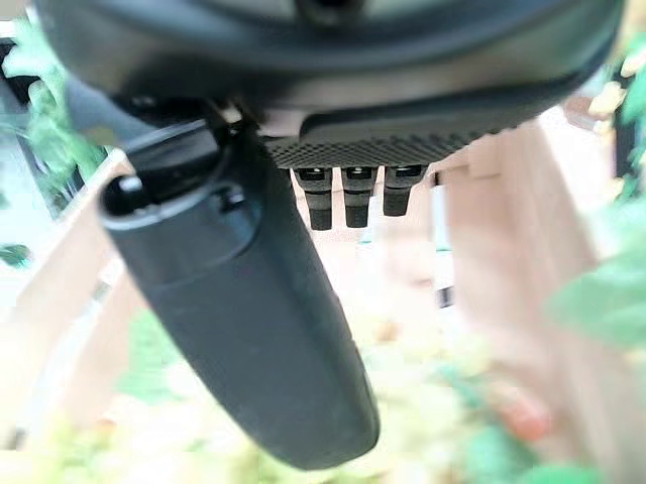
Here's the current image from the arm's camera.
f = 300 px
[INFO] estimated depth of the surface at (344, 154): 7 centimetres
[INFO] the surface at (272, 289) z-depth: 6 centimetres
[INFO] closer to camera (the surface at (327, 202) vs the surface at (368, 137)): The surface at (368, 137)
[INFO] the surface at (245, 416) camera depth: 8 centimetres
[INFO] the surface at (341, 356) depth estimate: 8 centimetres
